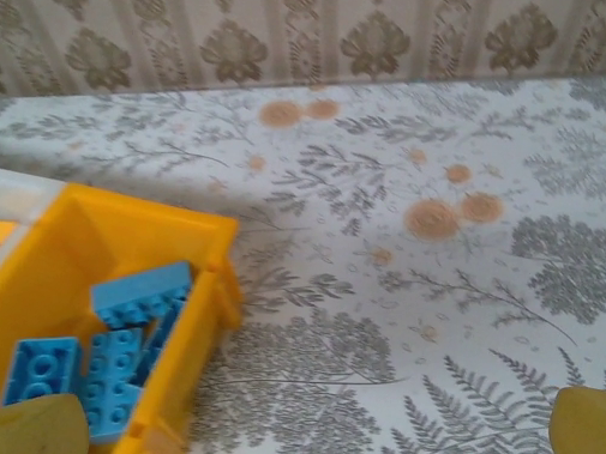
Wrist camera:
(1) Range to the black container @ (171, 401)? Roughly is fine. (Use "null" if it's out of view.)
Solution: null
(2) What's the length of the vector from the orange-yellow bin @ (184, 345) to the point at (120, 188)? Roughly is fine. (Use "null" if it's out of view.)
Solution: 9 inches
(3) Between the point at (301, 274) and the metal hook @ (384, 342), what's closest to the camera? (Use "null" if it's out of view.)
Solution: null
